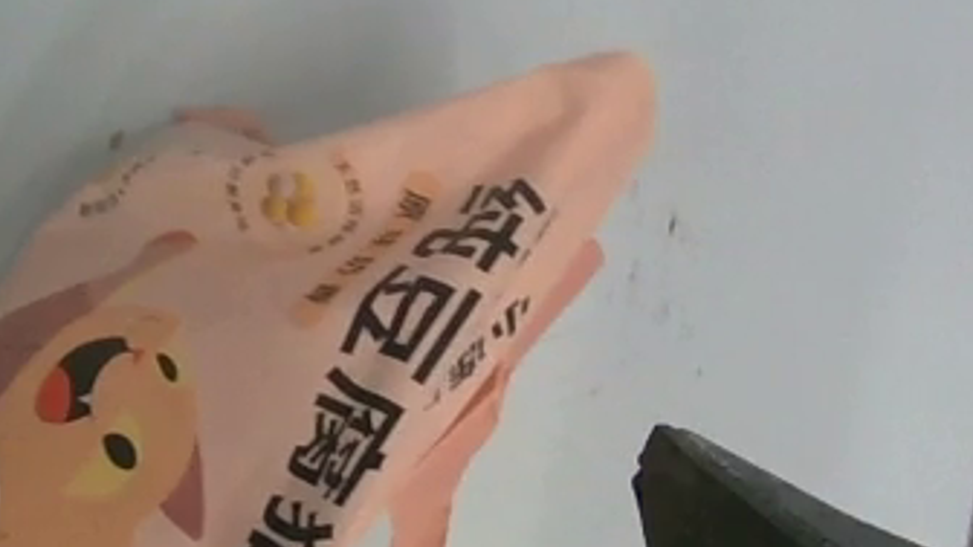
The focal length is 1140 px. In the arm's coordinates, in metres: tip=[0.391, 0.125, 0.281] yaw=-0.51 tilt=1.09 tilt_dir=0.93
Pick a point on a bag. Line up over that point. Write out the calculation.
Bag: pixel (253, 348)
Spot straight below the gripper: (187, 490)
Error right in the image ≈ 0.015 m
Error up in the image ≈ 0.035 m
Image right, in the arm's axes = (cos(yaw), sin(yaw)) = (cos(-0.51), sin(-0.51)) = (0.873, -0.488)
Image up, in the arm's axes = (-sin(yaw), cos(yaw)) = (0.488, 0.873)
Move = error right × image right + error up × image up = 0.015 × (0.873, -0.488) + 0.035 × (0.488, 0.873) = (0.030, 0.023) m
Goal = tip + move = (0.391, 0.125) + (0.030, 0.023) = (0.421, 0.148) m
Distance to move = √(0.030² + 0.023²) = 0.038 m
Lined up before the move (within 0.02 m)? 0.038 ≥ 0.02, so no
